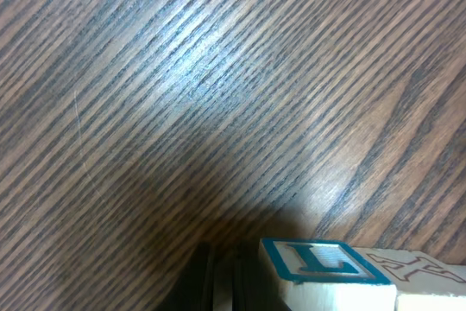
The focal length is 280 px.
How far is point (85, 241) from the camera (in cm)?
9.6
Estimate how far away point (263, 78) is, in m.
0.093
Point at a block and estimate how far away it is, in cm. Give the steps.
Location: (326, 280)
Endpoints: (269, 274), (383, 274)
Span in pixels = 383 - 269 = 114 px
Physical span ~ 3.0 cm
Depth = focal length * physical span / span in pixels = 280 * 3.0 / 114 = 7.4 cm
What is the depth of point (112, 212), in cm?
9.5
